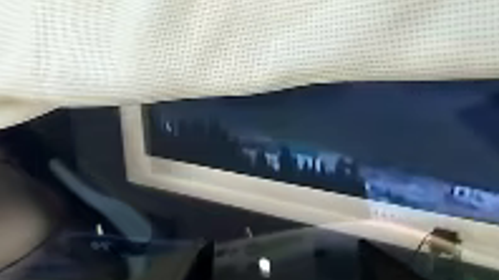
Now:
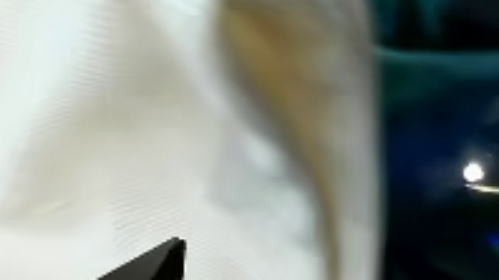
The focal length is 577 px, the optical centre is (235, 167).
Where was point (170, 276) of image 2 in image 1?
on the gripper
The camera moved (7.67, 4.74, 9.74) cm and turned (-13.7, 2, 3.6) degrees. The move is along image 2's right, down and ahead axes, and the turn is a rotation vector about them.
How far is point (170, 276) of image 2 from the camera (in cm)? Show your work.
In image 1: it moves with the camera, so can't triangulate
Depth ≈ 15.2 cm
